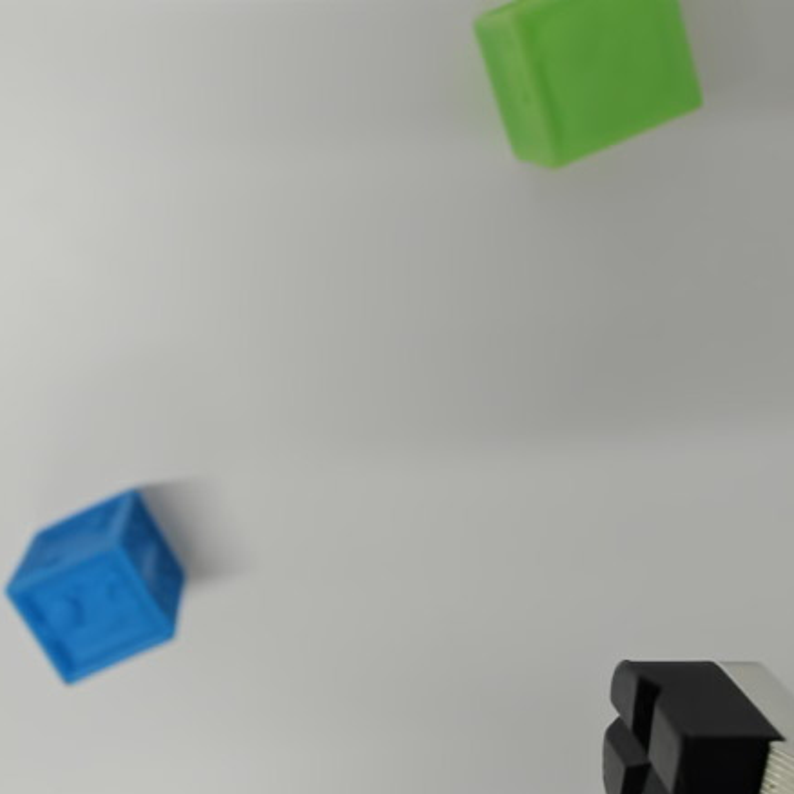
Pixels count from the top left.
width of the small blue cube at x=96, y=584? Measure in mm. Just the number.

74

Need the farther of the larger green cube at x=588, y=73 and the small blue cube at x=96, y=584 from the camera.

small blue cube

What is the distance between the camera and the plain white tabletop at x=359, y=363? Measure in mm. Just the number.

400

